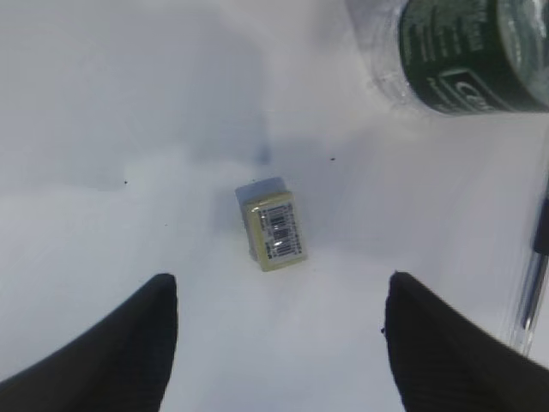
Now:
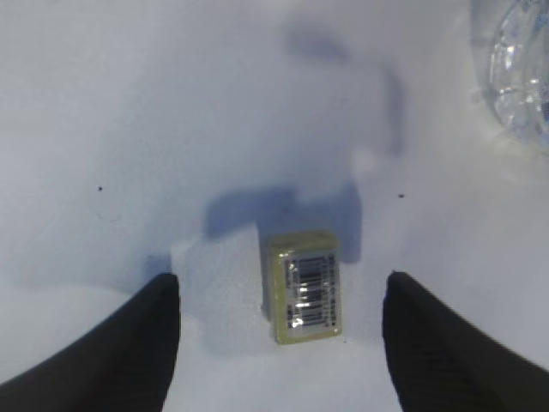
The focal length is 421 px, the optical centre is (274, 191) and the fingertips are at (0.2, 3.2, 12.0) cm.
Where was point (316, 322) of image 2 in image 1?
[287, 252]
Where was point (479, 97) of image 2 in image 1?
[372, 84]
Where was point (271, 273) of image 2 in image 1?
[251, 226]
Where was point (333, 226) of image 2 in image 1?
[289, 186]
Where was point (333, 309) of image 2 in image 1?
[298, 241]
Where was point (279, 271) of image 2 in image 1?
[255, 220]
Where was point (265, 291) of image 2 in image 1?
[250, 240]
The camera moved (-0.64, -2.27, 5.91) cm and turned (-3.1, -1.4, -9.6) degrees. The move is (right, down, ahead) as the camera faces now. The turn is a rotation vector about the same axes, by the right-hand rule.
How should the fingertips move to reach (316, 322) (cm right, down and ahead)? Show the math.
In image 1: (287, 252)
Lens distortion: small
Without the rotation = (287, 252) rotated by (3.1, 1.4, 9.6) degrees = (289, 231)
Disparity in y = 231 - 322 = -91 px
Pixels from centre = 231 - 191 = 40 px
Depth = (focal length · move down - pixels from centre · move ahead) / disparity = (421 · (-2.27) - 40 · 5.91) / (-91) = (-955.67 - 236.4) / (-91) = -1192.07 / (-91) = 13.1 cm
Right of the camera = (x - centre x) · depth / focal length = (316 - 274) · 13.1 / 421 = 1.3 cm
Down from the camera = (y - centre y) · depth / focal length = (322 - 191) · 13.1 / 421 = 4.1 cm
From the fingertips = (right, down, depth) - fingertips = (1.3, 4.1, 13.1) - (0.2, 3.2, 12.0) = (1.1, 0.9, 1.1) cm
Between the fingers? maybe
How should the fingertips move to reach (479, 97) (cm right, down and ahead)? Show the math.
In image 1: (372, 84)
Lens distortion: small
Without the rotation = (372, 84) rotated by (3.1, 1.4, 9.6) degrees = (403, 78)
Disparity in x = 403 - 479 = -76 px
Pixels from centre = 403 - 274 = 129 px
Depth = (focal length · move right - pixels from centre · move ahead) / disparity = (421 · (-0.64) - 129 · 5.91) / (-76) = (-269.44 - 762.39) / (-76) = -1031.83 / (-76) = 13.6 cm
Right of the camera = (x - centre x) · depth / focal length = (479 - 274) · 13.6 / 421 = 6.6 cm
Down from the camera = (y - centre y) · depth / focal length = (97 - 191) · 13.6 / 421 = -3.0 cm
From the fingertips = (right, down, depth) - fingertips = (6.6, -3.0, 13.6) - (0.2, 3.2, 12.0) = (6.4, -6.2, 1.6) cm
Between the fingers? no
